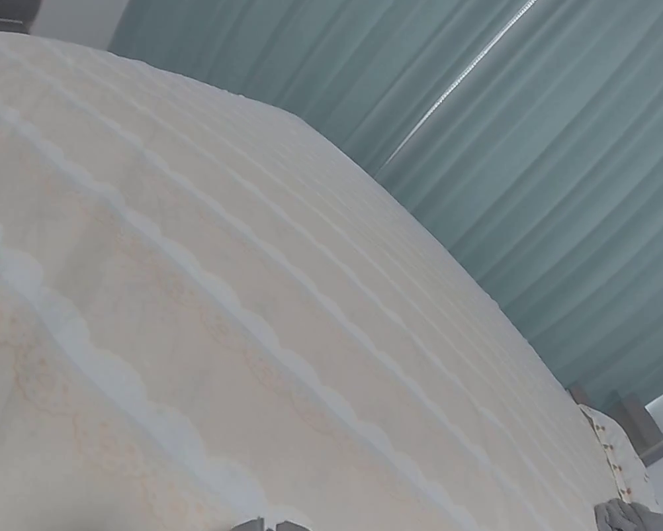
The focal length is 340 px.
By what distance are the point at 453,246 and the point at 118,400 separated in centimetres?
146.5

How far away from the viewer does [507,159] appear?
131.9 cm

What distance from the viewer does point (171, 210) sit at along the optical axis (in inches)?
7.80

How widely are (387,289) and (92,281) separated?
0.283 metres

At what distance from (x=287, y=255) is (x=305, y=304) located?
50 millimetres

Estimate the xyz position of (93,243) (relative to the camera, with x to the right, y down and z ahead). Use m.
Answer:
(-0.106, -0.015, 0.135)

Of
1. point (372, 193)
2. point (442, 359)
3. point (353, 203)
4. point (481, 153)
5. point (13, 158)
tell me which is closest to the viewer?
point (13, 158)

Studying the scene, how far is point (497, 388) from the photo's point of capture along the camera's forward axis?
405 millimetres

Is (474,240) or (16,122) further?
(474,240)

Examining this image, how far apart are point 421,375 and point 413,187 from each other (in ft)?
4.118

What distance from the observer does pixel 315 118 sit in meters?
1.457

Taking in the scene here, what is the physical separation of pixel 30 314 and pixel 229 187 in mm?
207

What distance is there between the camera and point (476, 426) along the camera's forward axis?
273 millimetres

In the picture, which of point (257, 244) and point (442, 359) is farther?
point (442, 359)

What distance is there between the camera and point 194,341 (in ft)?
0.440

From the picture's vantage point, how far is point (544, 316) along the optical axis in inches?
55.68

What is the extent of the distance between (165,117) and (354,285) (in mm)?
255

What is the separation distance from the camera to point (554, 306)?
1396 millimetres

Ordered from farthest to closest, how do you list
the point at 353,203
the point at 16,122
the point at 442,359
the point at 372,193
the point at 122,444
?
the point at 372,193 → the point at 353,203 → the point at 442,359 → the point at 16,122 → the point at 122,444

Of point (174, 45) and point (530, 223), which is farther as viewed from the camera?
point (174, 45)

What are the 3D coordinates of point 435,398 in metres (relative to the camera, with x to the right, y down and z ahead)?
(0.084, 0.100, 0.253)

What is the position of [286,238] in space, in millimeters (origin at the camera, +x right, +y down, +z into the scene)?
(-35, -22, 277)

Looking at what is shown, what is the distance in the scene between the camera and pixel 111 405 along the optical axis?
89 mm
